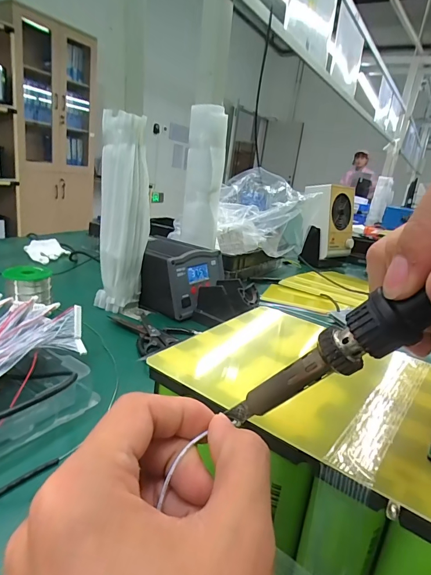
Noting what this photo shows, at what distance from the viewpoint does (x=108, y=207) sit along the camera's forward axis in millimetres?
562

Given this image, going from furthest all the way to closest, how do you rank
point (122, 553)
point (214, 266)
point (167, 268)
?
point (214, 266), point (167, 268), point (122, 553)

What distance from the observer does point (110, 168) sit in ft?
1.78

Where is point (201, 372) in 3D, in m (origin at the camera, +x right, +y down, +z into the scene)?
(-0.008, 0.049, 0.210)

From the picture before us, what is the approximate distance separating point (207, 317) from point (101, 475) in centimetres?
49.6

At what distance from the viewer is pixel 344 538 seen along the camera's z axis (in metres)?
0.16

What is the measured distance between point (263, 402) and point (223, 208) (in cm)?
75.1

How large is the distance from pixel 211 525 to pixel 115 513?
28 millimetres

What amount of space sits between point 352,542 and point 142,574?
0.368 ft

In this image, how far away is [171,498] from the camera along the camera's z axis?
0.14 metres

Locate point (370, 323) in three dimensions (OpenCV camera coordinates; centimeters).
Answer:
(5.4, 1.3, 12.7)

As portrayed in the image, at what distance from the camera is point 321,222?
1.09 meters

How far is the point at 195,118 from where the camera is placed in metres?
0.68

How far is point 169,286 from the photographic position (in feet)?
1.96

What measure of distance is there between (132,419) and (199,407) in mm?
35

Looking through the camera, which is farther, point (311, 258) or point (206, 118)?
point (311, 258)

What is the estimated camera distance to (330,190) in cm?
105.9

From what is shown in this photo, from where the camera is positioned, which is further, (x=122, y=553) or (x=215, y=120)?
(x=215, y=120)

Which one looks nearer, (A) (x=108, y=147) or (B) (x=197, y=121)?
(A) (x=108, y=147)

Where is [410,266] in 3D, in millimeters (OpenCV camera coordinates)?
(61, -7, 115)

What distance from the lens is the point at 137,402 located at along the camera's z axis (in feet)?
0.45

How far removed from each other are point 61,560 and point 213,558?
0.04 meters

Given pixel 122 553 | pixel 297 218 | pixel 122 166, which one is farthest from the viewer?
pixel 297 218
